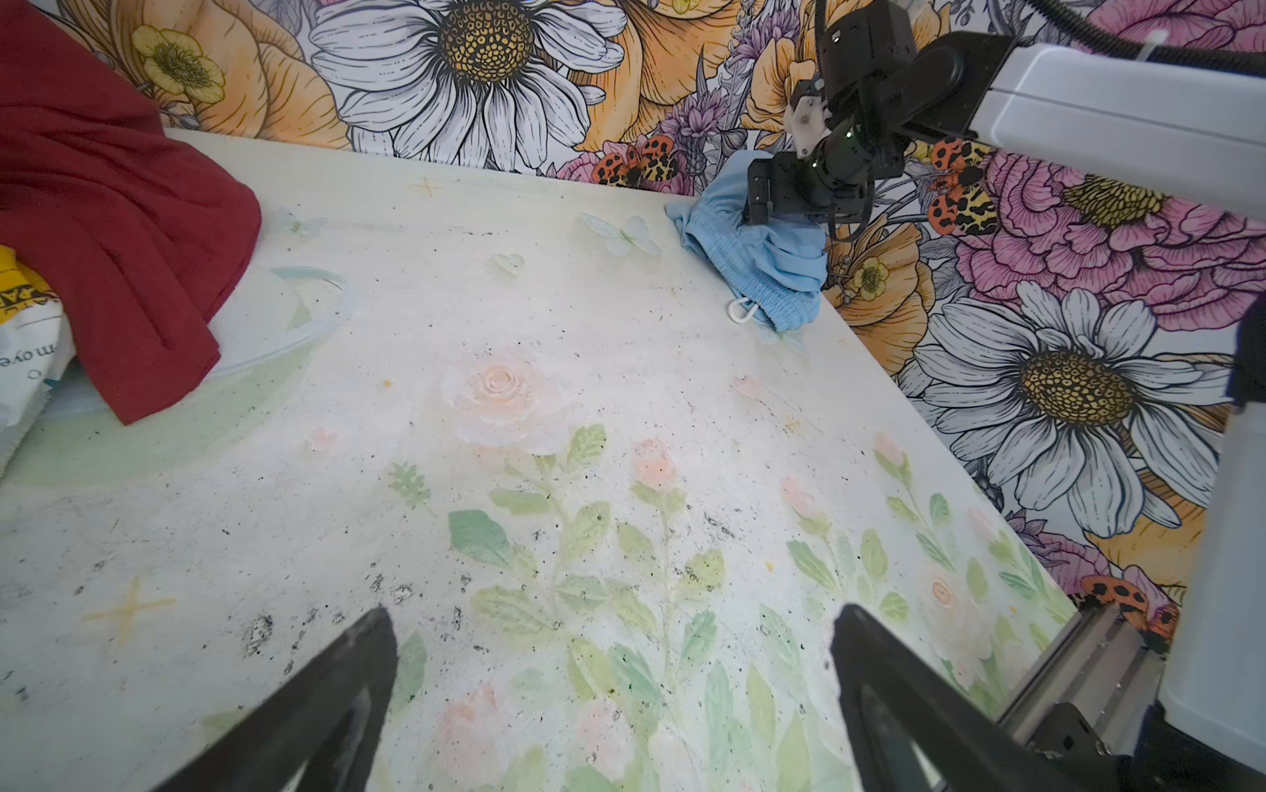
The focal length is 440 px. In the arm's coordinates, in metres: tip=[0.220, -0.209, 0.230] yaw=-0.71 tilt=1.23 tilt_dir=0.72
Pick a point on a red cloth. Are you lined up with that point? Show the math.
Red cloth: pixel (134, 224)
Where the gripper would land if it went straight down: (470, 749)
Gap right in the image: about -0.280 m
Gap up in the image: about 0.249 m
Image right, in the arm's axes = (cos(yaw), sin(yaw)) = (cos(-0.71), sin(-0.71)) = (0.758, -0.652)
Image up, in the arm's axes = (-sin(yaw), cos(yaw)) = (0.652, 0.758)
Move = gap right * image right + gap up * image up = -0.280 * (0.758, -0.652) + 0.249 * (0.652, 0.758) = (-0.050, 0.371) m
Goal = tip + move = (0.220, -0.209) + (-0.050, 0.371) = (0.170, 0.162) m
Distance to move = sqrt((-0.050)^2 + 0.371^2) = 0.374 m
Lined up (within 0.02 m)? 0.374 >= 0.02, so no
